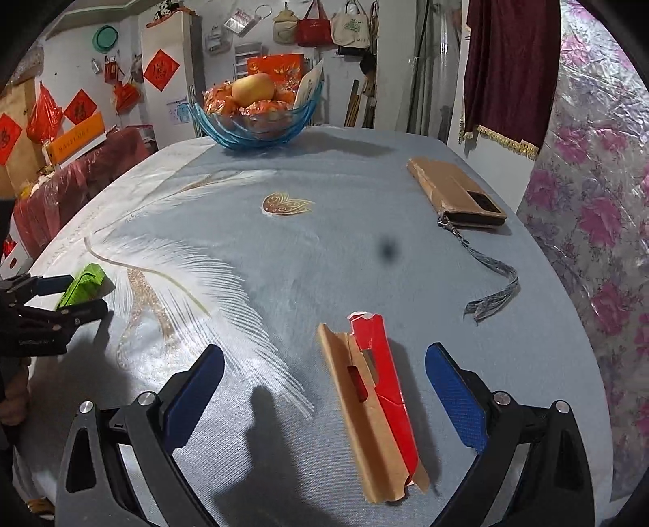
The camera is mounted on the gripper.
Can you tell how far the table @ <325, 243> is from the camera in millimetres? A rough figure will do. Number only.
207

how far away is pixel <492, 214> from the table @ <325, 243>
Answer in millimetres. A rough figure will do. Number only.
178

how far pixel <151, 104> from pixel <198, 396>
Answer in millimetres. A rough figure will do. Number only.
2725

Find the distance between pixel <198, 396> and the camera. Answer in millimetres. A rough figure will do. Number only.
80

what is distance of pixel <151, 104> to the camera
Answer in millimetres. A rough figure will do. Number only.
1496

